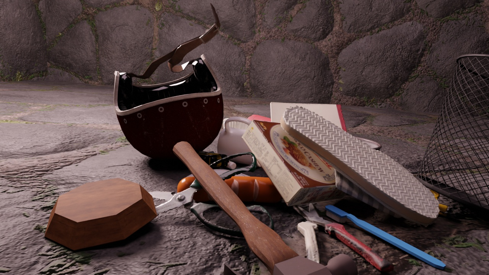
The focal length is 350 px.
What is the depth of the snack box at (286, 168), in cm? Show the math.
Edge pixels: (252, 121), (343, 195)
Real span across the line of sight: about 19.1 cm
Span in pixels = sqrt((343 - 252)^2 + (195 - 121)^2) = 117 px
Depth = focal length * real span / span in pixels = 350 * 19.1 / 117 = 57.1 cm
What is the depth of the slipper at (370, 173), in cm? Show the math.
Edge pixels: (280, 120), (437, 217)
Real span across the line of sight: about 28.7 cm
Span in pixels = sqrt((437 - 280)^2 + (217 - 120)^2) = 185 px
Depth = focal length * real span / span in pixels = 350 * 28.7 / 185 = 54.3 cm
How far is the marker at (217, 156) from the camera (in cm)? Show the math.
Edge pixels: (199, 154), (236, 164)
Real span across the line of sight: about 8.2 cm
Span in pixels = sqrt((236 - 199)^2 + (164 - 154)^2) = 38 px
Depth = focal length * real span / span in pixels = 350 * 8.2 / 38 = 75.5 cm
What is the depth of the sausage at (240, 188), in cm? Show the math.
Edge pixels: (177, 188), (276, 189)
Real span across the line of sight: about 15.2 cm
Span in pixels = sqrt((276 - 177)^2 + (189 - 188)^2) = 99 px
Depth = focal length * real span / span in pixels = 350 * 15.2 / 99 = 53.7 cm
